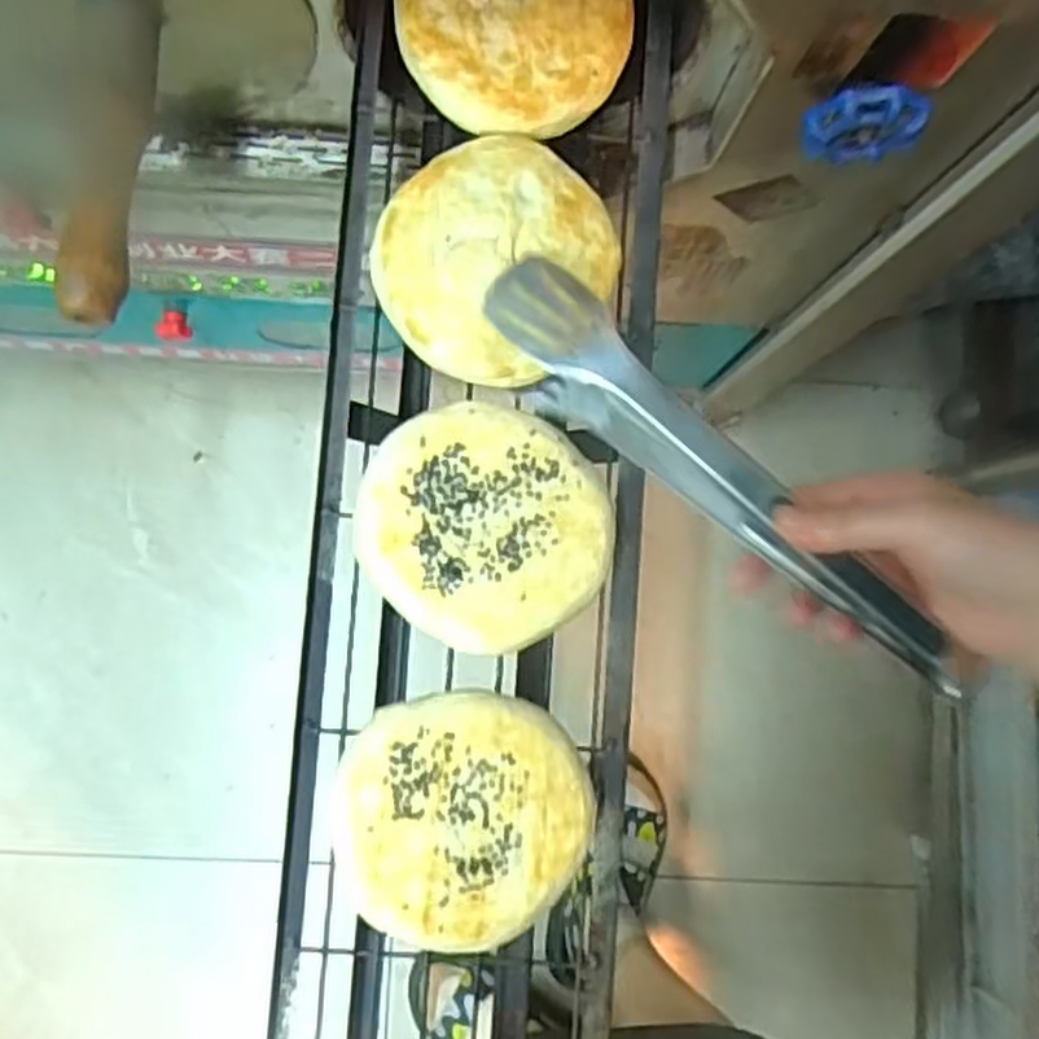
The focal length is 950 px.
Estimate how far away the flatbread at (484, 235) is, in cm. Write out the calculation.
Edge pixels: (572, 168), (411, 351)
Real size ~ 11.5 cm
Size in pixels = sqrt((572 - 411)**2 + (351 - 168)**2) = 244 px
Distance from the camera = focal length * real size / size in pixels = 950 * 11.5 / 244 = 44.8 cm
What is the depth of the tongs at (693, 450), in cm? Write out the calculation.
Edge pixels: (507, 267), (954, 699)
Real size ~ 28.7 cm
Size in pixels = sqrt((954 - 507)**2 + (699 - 267)**2) = 622 px
Distance from the camera = focal length * real size / size in pixels = 950 * 28.7 / 622 = 43.8 cm
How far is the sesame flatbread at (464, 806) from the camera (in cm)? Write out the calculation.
Edge pixels: (461, 690), (461, 955)
Real size ~ 12.0 cm
Size in pixels = 955 - 690 = 265 px
Distance from the camera = focal length * real size / size in pixels = 950 * 12.0 / 265 = 43.0 cm
